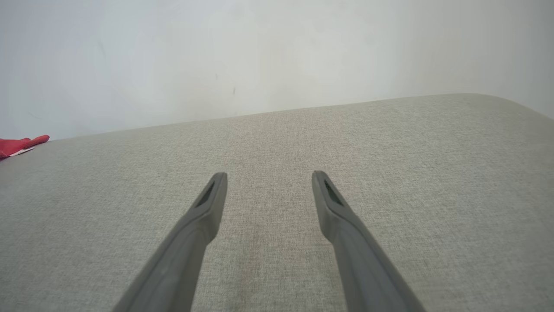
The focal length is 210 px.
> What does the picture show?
Two grey gripper fingers reach out over a greyish-beige, fabric-like surface in front of a pale wall, with something red at the left edge.
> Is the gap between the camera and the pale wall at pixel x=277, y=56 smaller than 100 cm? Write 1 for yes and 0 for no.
1
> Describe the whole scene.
A plain surface with a woven, greyish-beige look fills most of the view, and a pale wall with a few small marks rises behind it. Two grey gripper fingers extend from the bottom edge with nothing between them. Part of a red item is visible at the far left.
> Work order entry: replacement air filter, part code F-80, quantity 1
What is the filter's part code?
The filter's part code is F-80.
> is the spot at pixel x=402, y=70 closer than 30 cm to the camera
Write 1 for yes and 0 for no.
0
